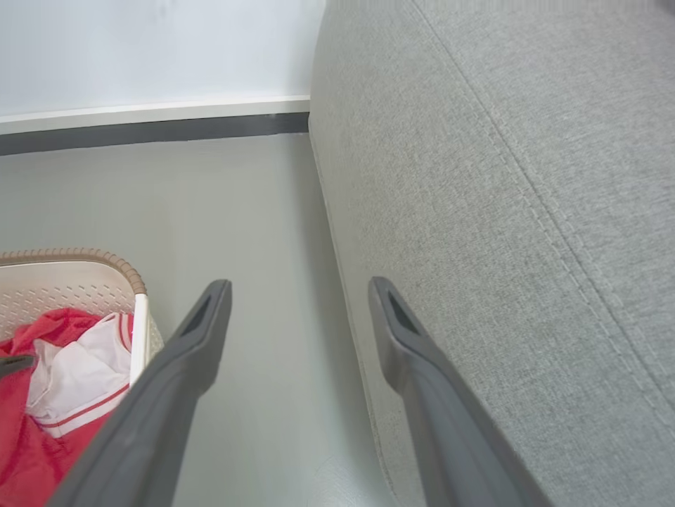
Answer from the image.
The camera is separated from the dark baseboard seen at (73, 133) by 51.0 cm.
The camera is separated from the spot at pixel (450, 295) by 17.7 cm.
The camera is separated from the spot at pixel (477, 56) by 19.1 cm.
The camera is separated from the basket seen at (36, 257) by 29.2 cm.
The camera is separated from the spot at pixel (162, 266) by 45.3 cm.
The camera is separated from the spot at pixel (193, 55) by 46.4 cm.
